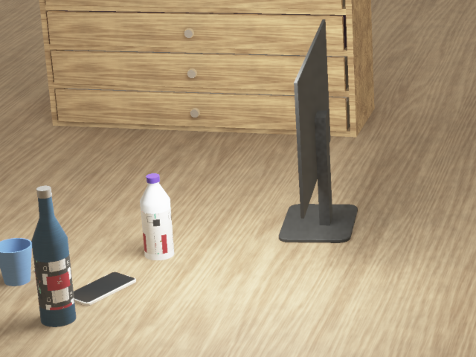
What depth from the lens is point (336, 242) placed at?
142.95 inches

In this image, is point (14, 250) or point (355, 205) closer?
point (14, 250)

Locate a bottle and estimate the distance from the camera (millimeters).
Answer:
(156, 221), 3569 millimeters

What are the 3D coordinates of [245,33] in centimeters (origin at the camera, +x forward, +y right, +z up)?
(427.9, 1.9, 39.8)

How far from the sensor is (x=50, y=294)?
10.766 feet

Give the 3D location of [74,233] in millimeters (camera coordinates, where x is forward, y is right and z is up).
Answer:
(3784, -397, -134)

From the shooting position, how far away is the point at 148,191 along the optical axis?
3564 mm

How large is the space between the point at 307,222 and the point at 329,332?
57.0 cm

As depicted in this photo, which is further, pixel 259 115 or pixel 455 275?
pixel 259 115

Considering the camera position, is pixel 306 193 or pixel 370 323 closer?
pixel 370 323

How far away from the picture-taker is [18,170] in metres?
4.225

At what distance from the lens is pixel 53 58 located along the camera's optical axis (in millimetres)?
4472

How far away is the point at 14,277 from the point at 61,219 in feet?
1.287

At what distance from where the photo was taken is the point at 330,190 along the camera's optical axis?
3.717 m

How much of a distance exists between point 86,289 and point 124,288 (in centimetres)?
8.4

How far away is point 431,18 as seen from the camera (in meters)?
5.397

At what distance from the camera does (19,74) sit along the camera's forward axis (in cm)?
508.1

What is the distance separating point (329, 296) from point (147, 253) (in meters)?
0.480
